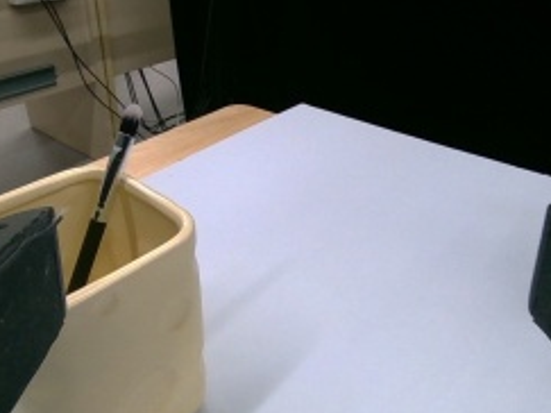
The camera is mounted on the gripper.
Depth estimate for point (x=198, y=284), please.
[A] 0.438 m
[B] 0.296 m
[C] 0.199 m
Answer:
[C] 0.199 m
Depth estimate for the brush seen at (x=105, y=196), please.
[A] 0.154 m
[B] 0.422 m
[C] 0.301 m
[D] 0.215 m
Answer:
[D] 0.215 m
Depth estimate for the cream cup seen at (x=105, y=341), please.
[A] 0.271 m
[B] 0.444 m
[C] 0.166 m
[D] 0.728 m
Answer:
[C] 0.166 m
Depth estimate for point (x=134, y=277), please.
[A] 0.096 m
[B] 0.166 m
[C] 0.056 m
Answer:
[B] 0.166 m
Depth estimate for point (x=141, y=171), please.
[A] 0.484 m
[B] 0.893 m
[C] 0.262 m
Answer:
[A] 0.484 m
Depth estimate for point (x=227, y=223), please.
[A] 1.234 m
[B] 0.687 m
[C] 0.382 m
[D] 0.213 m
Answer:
[C] 0.382 m
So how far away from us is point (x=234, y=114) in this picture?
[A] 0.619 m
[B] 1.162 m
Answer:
[A] 0.619 m
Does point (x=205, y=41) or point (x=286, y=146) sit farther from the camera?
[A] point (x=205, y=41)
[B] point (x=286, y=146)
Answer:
[A] point (x=205, y=41)
